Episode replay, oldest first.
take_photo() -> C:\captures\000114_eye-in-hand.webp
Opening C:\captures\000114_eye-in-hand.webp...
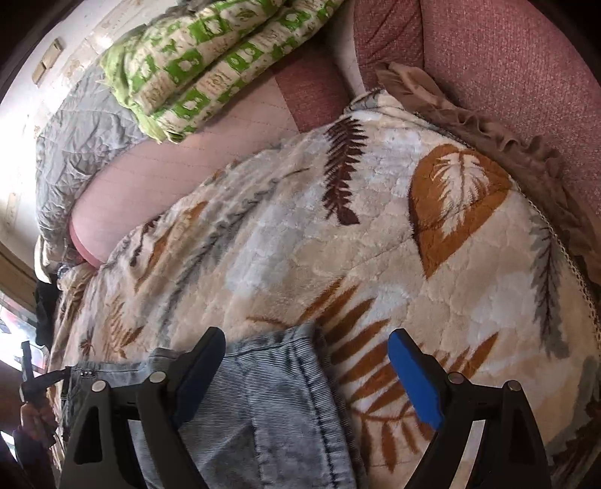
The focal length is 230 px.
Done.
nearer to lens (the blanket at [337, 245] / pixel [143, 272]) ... The blanket at [337, 245]
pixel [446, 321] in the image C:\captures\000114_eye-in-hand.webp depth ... 0.133 m
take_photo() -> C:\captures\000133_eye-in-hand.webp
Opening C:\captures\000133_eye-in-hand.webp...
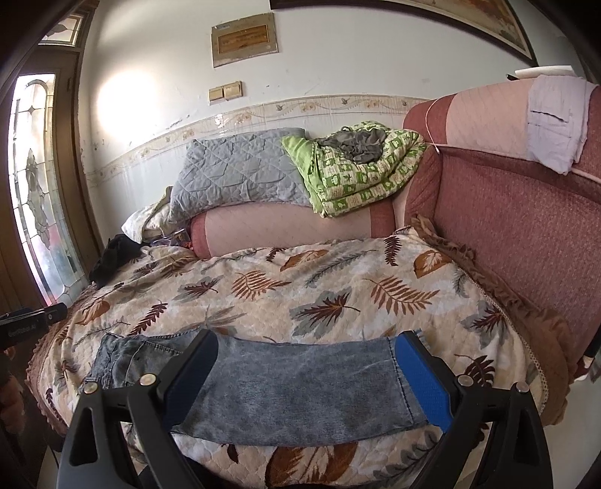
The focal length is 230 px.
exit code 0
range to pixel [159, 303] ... 0.566 m
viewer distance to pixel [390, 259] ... 0.633 m
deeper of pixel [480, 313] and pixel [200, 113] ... Pixel [200, 113]
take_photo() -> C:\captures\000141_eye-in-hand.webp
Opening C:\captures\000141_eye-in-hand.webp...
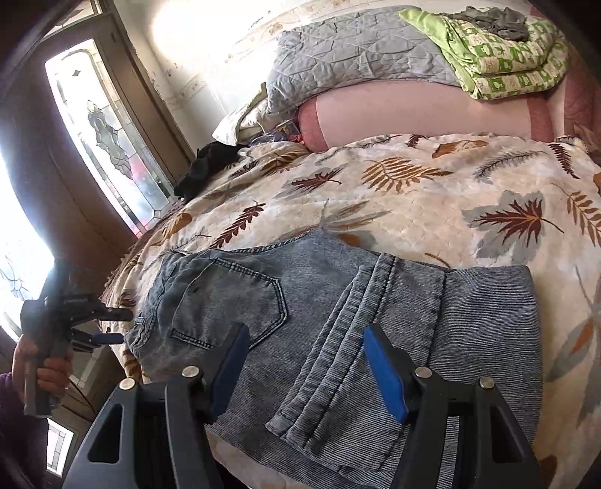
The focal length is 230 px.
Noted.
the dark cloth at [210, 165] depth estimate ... 0.788 m
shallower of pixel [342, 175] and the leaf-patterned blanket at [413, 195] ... The leaf-patterned blanket at [413, 195]
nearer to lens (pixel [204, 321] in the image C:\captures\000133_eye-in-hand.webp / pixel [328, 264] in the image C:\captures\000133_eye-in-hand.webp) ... Pixel [204, 321] in the image C:\captures\000133_eye-in-hand.webp
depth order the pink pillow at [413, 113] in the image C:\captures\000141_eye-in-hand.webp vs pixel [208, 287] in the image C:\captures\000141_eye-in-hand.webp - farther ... The pink pillow at [413, 113] in the image C:\captures\000141_eye-in-hand.webp
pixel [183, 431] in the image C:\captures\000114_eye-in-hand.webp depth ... 0.134 m
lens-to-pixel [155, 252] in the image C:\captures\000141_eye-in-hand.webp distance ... 0.531 m
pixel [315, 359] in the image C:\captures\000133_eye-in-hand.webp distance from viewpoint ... 0.346 m
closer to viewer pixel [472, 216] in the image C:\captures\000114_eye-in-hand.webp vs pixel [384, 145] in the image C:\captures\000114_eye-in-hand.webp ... Pixel [472, 216] in the image C:\captures\000114_eye-in-hand.webp
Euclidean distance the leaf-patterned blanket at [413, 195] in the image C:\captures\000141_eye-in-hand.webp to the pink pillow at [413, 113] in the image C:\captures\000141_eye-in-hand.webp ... 0.349 m
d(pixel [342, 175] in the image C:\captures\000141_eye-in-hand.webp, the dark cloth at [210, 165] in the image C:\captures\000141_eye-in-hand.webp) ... 0.609 m
